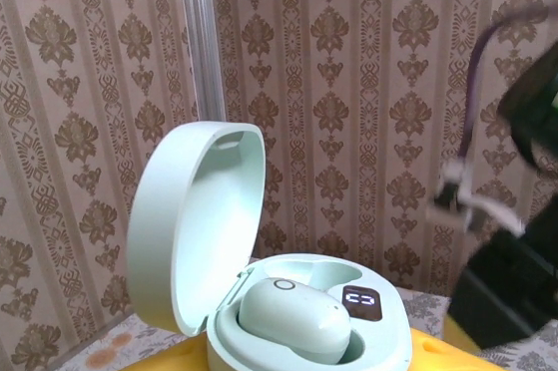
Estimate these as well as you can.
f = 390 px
Q: Is the strip of image to the left of the lid near (x=195, y=214) narrower than the strip to its right?
A: yes
Q: Which side edge, left or right, could the lid near (x=195, y=214) reach with the shorter sideways trip?
A: left
